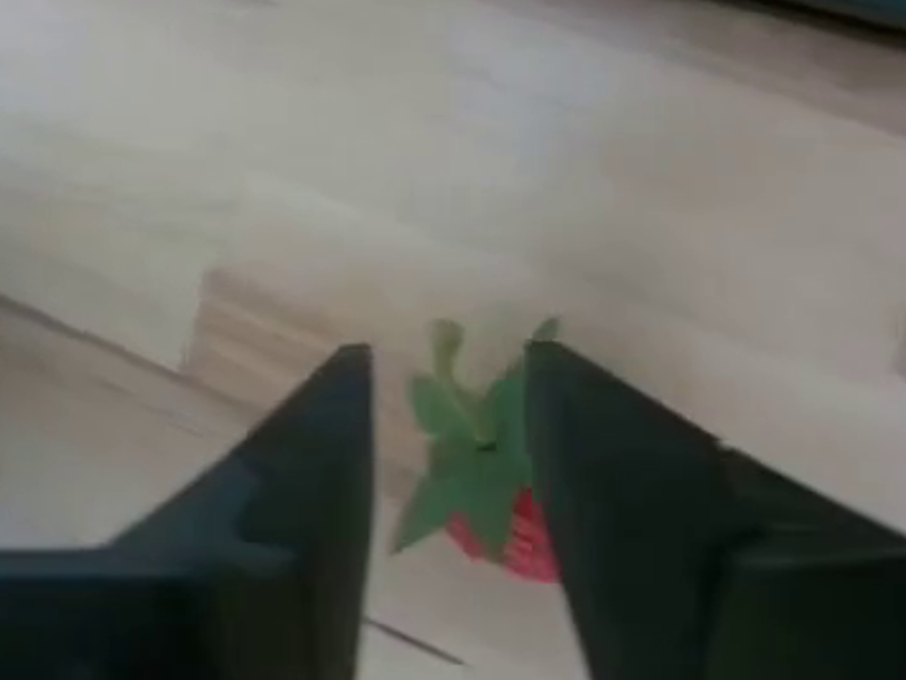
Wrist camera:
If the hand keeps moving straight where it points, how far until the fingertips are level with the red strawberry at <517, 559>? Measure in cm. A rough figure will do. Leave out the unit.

2

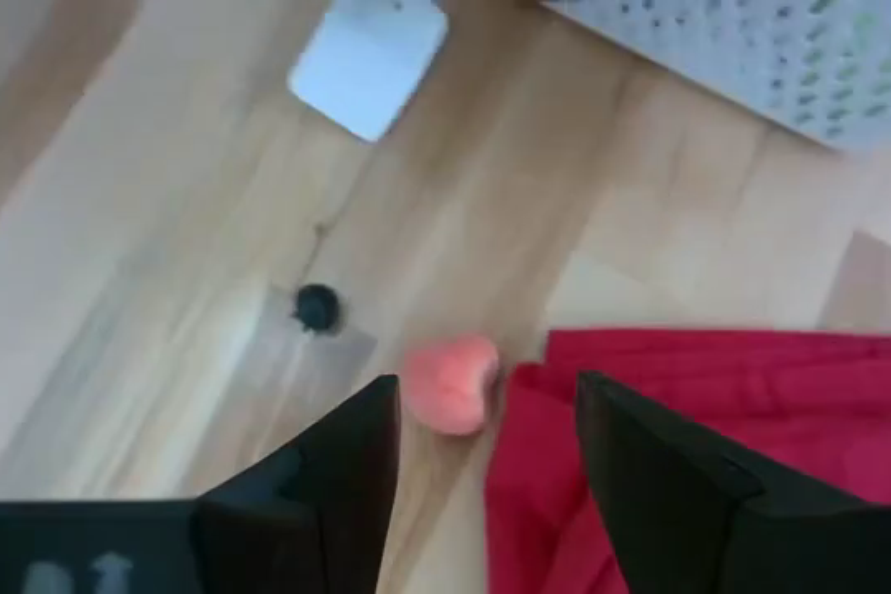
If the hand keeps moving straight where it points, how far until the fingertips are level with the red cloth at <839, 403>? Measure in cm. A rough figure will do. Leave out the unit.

5

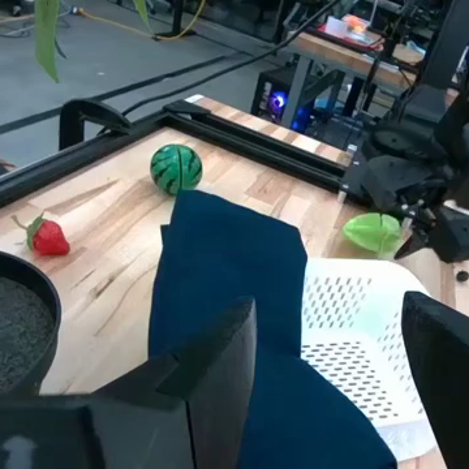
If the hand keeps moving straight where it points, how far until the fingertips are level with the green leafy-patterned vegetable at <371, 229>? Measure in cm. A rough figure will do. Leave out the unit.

42

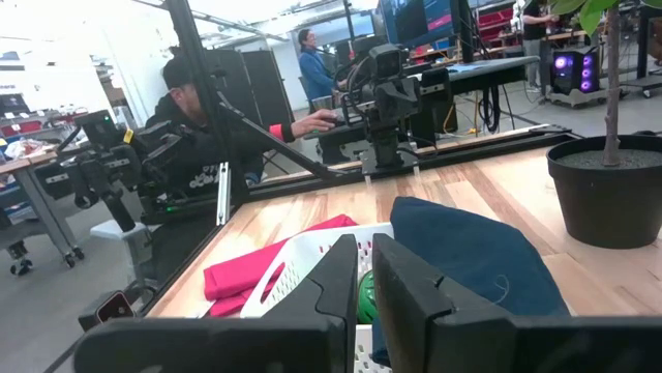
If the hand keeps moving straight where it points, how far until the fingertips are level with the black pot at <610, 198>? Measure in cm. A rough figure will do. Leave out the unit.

22

